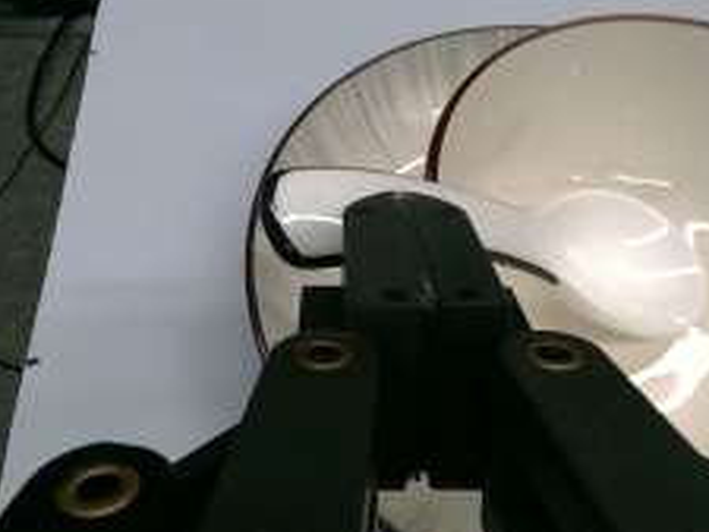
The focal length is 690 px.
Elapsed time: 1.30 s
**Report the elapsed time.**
The elapsed time is 1.30 s.

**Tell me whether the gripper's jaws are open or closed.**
The gripper's jaws are closed together.

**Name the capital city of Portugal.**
The capital city of Portugal is Lisbon.

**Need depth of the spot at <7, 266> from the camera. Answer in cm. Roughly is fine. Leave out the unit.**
96

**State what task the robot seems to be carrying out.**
The gripper seems to be picking up or placing a white spoon at the bowl and plate.

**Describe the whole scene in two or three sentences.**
A black gripper is positioned over the handle of a glossy white spoon, with a cream bowl and a dark-rimmed plate beneath it. The dishes rest on a plain white surface. Dark cables and a greyish floor are visible at the left edge.

